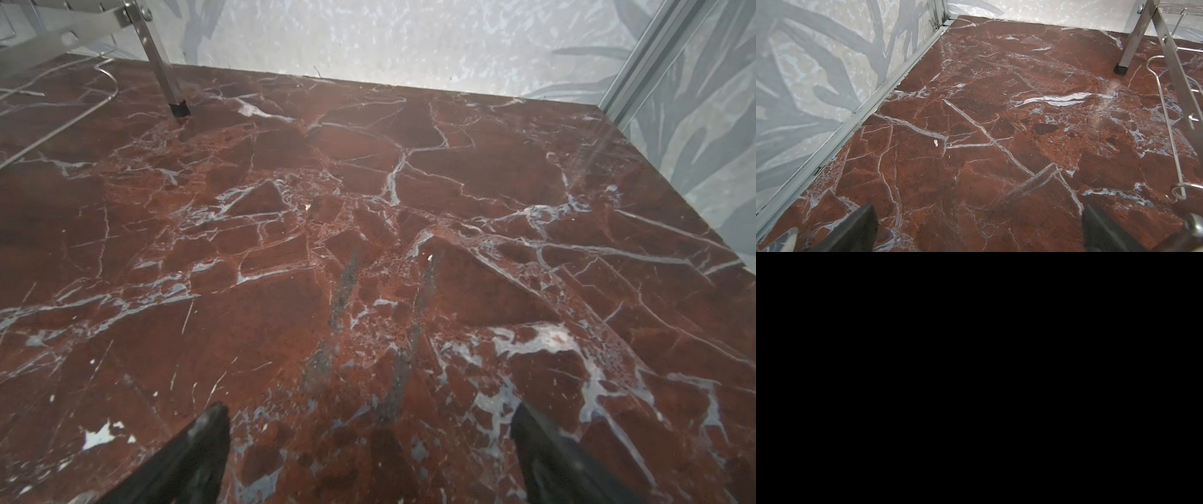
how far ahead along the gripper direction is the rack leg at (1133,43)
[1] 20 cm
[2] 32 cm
1
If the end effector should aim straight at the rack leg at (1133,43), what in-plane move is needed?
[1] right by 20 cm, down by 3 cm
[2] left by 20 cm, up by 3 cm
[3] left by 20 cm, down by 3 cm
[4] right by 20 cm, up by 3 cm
4
